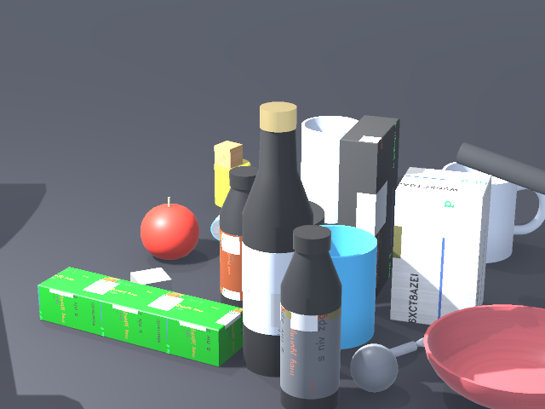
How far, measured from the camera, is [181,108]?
5.882 ft

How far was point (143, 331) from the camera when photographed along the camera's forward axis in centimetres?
107.4

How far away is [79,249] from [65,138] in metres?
0.398

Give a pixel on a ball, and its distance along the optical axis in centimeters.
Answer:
[374,367], 98.4 centimeters

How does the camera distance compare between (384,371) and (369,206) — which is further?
(369,206)

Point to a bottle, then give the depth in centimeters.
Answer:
(270, 236), 98.4 centimeters

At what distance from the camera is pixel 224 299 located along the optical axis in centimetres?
114.7

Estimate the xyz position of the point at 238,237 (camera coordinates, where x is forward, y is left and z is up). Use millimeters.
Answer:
(1114, 32, -30)

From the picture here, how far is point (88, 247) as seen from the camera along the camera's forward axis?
4.248 feet

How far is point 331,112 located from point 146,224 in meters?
0.595

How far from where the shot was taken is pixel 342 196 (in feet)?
3.726

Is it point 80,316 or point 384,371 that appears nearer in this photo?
point 384,371

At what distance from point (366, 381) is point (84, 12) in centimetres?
161.4

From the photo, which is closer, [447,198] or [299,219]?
[299,219]

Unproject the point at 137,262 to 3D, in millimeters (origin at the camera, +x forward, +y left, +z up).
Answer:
(1259, 141, -60)

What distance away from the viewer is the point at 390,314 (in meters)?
1.130

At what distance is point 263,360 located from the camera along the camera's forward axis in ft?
3.366

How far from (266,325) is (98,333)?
0.178 meters

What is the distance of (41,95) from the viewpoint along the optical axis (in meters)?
1.861
